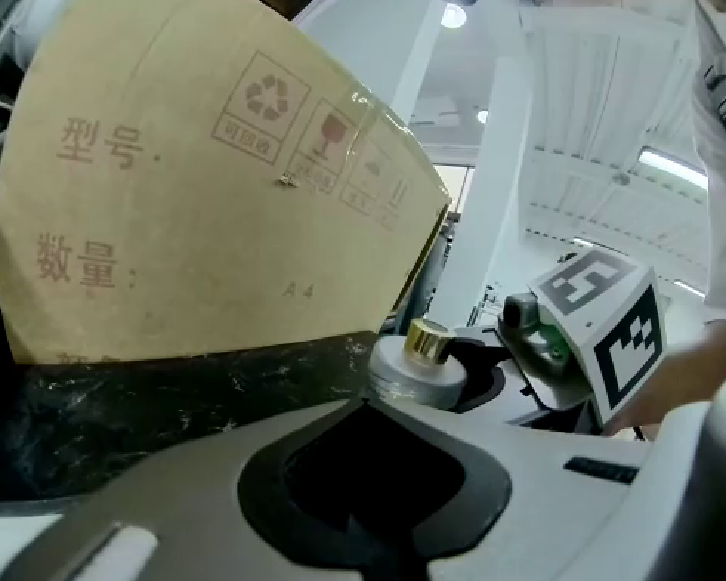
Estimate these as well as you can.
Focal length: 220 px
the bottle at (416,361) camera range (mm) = 138
